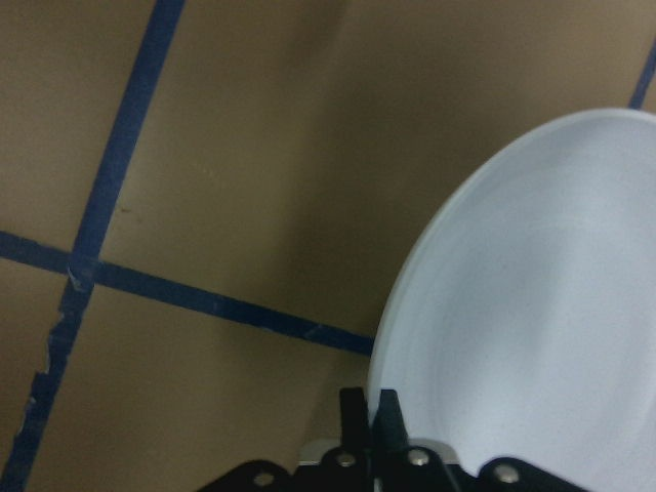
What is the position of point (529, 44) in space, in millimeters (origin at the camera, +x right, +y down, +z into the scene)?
(89, -91, 213)

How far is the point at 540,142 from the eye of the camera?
183 mm

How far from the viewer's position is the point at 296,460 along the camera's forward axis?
0.209m

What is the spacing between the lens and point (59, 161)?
0.546 ft

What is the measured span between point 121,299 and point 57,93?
7.6 cm

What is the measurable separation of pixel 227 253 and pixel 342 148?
63 millimetres

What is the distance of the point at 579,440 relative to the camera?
0.221 meters

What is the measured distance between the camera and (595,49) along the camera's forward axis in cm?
22.4

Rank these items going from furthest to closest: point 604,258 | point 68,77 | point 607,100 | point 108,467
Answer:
point 607,100 → point 604,258 → point 108,467 → point 68,77

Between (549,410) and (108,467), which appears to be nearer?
(108,467)

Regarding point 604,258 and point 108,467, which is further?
point 604,258

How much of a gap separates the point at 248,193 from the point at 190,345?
2.54 inches

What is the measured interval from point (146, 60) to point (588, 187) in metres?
0.180

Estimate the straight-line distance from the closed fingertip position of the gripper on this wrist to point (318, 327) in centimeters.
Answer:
5.1

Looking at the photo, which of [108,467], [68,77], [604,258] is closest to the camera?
[68,77]

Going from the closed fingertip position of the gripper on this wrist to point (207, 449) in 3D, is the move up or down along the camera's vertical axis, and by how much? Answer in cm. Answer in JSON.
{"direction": "down", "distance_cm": 2.6}

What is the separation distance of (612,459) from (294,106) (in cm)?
21.7

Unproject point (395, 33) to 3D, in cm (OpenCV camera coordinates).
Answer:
(2.6, -8.8, 19.4)

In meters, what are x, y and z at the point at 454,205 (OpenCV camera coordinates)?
(0.047, -0.016, 0.182)

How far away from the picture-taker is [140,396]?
0.607 feet

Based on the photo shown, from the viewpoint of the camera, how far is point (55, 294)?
0.562 feet

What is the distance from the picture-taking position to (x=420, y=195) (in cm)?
20.6

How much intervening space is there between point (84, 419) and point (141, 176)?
0.311ft

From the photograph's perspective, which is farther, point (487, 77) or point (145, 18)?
point (487, 77)

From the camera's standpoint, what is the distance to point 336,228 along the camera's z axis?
0.198 m

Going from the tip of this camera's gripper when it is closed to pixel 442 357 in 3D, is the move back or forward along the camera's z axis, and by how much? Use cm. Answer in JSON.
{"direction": "forward", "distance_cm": 3.4}

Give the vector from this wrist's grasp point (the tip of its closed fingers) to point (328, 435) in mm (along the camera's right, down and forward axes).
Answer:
(-13, 26, 51)
